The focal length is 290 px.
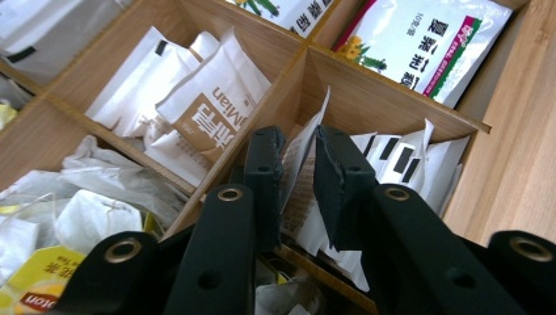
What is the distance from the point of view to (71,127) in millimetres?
115

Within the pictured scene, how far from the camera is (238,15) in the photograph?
0.116 meters

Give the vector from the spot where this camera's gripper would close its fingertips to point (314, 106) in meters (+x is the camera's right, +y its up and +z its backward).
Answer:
(0.007, 0.026, -0.024)

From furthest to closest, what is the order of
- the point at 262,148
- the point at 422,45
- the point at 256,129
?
the point at 422,45
the point at 256,129
the point at 262,148

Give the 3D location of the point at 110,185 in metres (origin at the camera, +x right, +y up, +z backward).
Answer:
(-0.060, -0.010, -0.102)

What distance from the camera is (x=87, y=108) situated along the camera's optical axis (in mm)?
114

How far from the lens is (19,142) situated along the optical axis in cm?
10.2

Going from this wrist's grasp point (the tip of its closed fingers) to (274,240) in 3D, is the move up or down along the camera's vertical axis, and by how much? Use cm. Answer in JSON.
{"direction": "down", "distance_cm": 1.7}

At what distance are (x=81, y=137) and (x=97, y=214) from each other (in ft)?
0.135

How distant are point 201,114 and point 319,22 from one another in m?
0.060

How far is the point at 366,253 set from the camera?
0.061 m

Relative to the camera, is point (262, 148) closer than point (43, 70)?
Yes

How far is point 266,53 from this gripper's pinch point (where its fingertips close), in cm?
5.1

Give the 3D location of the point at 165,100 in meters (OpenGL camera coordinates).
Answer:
(-0.041, 0.021, -0.104)

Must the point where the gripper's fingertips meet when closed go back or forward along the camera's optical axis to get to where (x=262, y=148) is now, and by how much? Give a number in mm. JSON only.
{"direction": "back", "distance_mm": 32}

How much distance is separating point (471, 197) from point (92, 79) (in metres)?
0.143

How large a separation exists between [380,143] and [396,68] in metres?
0.041

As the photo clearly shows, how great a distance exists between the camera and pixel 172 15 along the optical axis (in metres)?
0.131

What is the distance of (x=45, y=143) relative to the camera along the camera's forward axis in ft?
0.357

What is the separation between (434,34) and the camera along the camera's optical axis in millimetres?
125

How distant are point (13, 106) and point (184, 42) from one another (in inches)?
3.07

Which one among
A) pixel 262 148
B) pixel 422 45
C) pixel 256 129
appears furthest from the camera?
pixel 422 45

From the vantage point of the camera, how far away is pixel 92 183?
0.339 feet

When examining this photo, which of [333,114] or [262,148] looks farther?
[333,114]

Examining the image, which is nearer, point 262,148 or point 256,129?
point 262,148

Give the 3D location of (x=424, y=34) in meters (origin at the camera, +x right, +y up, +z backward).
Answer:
(0.065, 0.055, -0.126)

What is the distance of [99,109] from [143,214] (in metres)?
0.051
